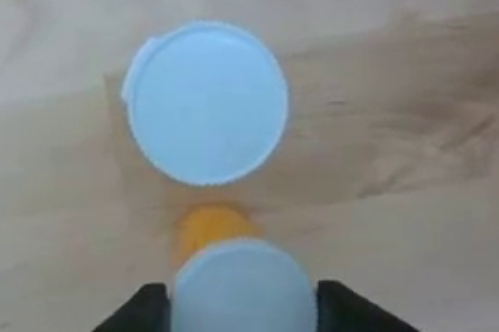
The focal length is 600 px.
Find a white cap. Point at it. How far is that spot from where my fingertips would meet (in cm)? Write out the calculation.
Where the fingertips would meet: at (238, 313), depth ≈ 11.0 cm
White cap: at (203, 93), depth ≈ 9.3 cm
Ahead = object depth − fingertip depth = 9.3 − 11.0 = -1.7 cm
Right of the fingertips ≈ -0.7 cm
Down from the fingertips ≈ -3.7 cm
Total distance = √(ahead² + right² + down²) = √((-1.7)² + (-0.7)² + (-3.7)²) = 4.1 cm
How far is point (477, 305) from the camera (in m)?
0.167
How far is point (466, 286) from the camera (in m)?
0.166
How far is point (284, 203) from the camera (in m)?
0.160
